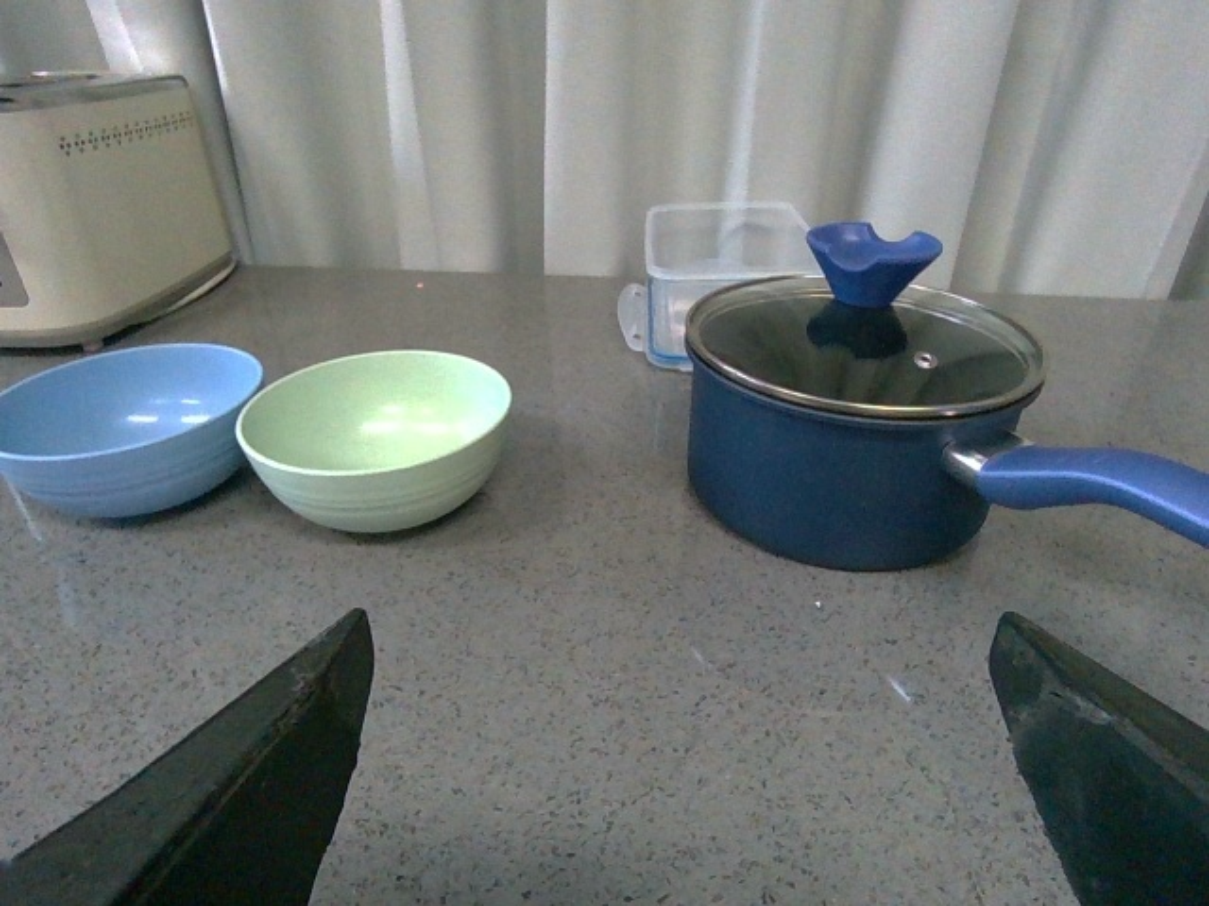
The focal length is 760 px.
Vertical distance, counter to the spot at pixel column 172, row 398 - 2.9 cm
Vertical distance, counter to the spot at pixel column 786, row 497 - 3.6 cm
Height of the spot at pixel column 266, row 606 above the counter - 0.0 cm
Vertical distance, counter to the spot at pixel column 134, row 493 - 2.9 cm
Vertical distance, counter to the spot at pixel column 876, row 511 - 3.8 cm
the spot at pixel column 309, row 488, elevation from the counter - 4.7 cm
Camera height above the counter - 22.5 cm
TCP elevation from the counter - 15.5 cm
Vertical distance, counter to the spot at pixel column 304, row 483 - 5.0 cm
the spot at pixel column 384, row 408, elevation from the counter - 2.9 cm
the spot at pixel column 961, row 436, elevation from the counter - 7.6 cm
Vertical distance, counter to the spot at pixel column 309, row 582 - 0.0 cm
